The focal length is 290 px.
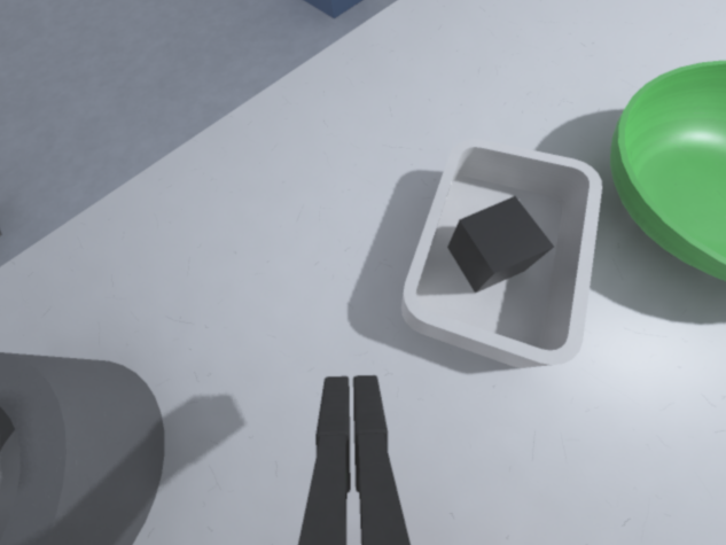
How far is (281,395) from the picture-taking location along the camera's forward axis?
0.148m

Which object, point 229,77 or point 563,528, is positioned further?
point 229,77

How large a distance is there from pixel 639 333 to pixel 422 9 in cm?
29.4

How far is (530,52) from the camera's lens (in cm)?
22.3

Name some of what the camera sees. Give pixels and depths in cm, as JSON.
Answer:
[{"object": "tray", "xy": [528, 295], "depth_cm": 15.3}, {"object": "cube", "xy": [497, 243], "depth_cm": 13.2}]

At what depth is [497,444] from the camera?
0.133 meters

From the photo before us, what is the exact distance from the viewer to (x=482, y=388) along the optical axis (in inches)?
5.59

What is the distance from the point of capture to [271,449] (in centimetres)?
14.0

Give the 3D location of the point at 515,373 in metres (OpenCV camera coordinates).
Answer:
(0.075, 0.050, 0.143)

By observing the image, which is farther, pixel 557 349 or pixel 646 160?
pixel 646 160

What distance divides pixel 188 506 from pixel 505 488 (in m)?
0.144

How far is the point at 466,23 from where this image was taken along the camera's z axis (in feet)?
0.790

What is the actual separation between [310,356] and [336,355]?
14 millimetres

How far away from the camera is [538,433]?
133 mm

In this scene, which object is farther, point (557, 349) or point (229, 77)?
point (229, 77)

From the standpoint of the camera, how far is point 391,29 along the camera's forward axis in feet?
0.808

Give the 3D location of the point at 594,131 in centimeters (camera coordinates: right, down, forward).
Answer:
(15.3, -9.3, 19.1)

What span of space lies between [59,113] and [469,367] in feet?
6.468
